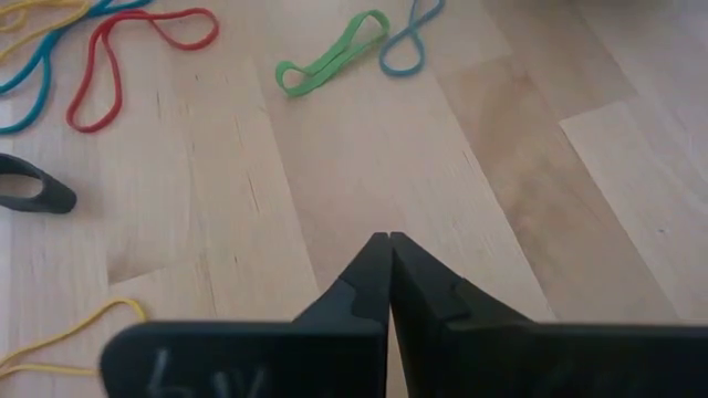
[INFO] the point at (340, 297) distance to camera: 6.8 cm
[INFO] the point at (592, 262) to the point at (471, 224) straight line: 5.4 cm
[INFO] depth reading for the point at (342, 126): 18.6 cm
